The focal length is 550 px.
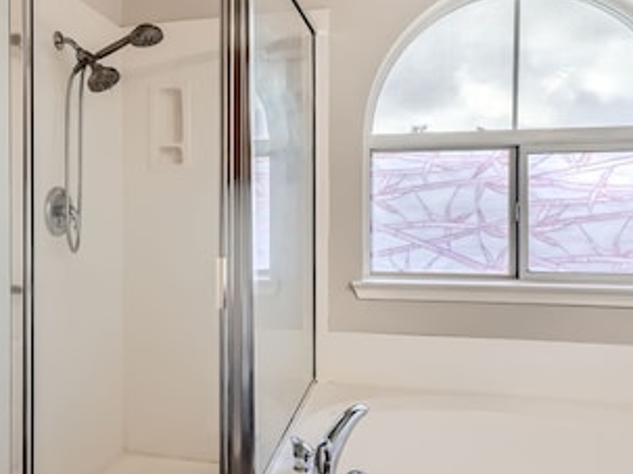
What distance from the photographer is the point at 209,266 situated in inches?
63.3

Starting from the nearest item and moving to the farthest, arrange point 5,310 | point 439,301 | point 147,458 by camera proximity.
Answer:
point 5,310 → point 147,458 → point 439,301

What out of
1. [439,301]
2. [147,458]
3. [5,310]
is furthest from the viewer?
[439,301]

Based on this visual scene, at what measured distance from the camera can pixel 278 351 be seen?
193 cm

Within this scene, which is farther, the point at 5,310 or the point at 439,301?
the point at 439,301

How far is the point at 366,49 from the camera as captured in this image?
2.40 meters

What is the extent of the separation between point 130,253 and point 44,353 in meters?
0.45

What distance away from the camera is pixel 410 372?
8.01ft

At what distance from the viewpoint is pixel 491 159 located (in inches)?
96.7

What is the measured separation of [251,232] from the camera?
1527mm

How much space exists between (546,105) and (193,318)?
1.70 meters

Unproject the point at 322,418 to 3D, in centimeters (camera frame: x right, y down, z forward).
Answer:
(1, 66, 208)

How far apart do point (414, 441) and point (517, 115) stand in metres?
1.39

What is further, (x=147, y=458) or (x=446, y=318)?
(x=446, y=318)

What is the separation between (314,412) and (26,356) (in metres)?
1.06

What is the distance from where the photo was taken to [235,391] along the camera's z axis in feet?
5.11

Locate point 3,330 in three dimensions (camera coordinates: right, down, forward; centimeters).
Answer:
(-97, 29, 161)

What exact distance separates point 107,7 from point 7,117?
0.56 metres

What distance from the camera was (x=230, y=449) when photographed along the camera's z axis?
5.14 feet

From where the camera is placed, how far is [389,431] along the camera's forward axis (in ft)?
7.14

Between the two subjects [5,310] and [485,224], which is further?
[485,224]

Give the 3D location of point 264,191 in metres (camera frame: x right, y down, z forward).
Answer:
(-0.17, -0.15, 1.70)

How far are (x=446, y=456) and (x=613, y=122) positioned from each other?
1486 millimetres
